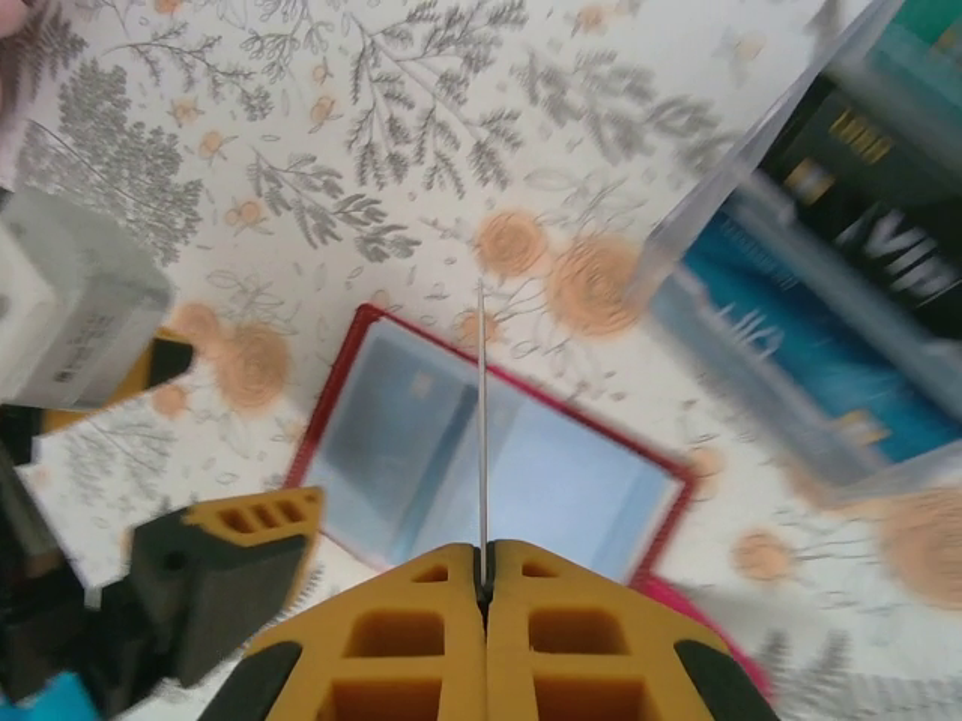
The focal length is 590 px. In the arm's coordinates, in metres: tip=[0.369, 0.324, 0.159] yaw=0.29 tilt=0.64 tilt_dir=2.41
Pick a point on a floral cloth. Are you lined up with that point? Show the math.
Floral cloth: at (319, 158)
Going straight down, the gripper lands at: (618, 477)
Error right in the image ≈ -0.139 m
Error up in the image ≈ 0.146 m
Image right, in the arm's axes = (cos(yaw), sin(yaw)) = (cos(0.29), sin(0.29)) = (0.958, 0.286)
Image up, in the arm's axes = (-sin(yaw), cos(yaw)) = (-0.286, 0.958)
Move = error right × image right + error up × image up = -0.139 × (0.958, 0.286) + 0.146 × (-0.286, 0.958) = (-0.175, 0.100) m
New position = tip + move = (0.369, 0.324) + (-0.175, 0.100) = (0.194, 0.424) m
Length of the move = √((-0.175)² + 0.100²) = 0.202 m
Lined up (within 0.02 m)? 0.202 ≥ 0.02, so no
